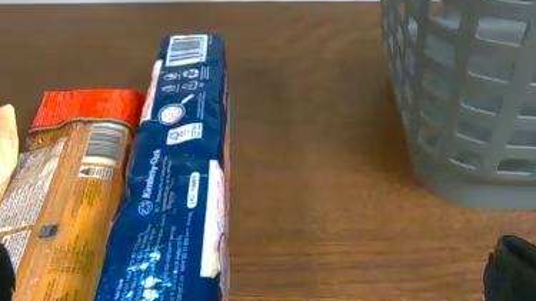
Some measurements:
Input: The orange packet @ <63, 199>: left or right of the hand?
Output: left
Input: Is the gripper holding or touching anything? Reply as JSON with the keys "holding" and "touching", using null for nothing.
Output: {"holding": null, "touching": null}
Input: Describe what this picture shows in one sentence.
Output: A dark blue package and an orange and red packet lie on a brown wooden surface, with part of a grey plastic basket at the upper right and dark gripper tips at the edges.
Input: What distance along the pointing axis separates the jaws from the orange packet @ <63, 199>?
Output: 6.3 in
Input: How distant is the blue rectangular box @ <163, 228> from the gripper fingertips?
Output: 5.2 in
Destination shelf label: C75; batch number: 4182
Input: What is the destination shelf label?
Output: Shelf C75
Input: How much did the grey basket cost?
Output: The photo can't show what the basket cost.
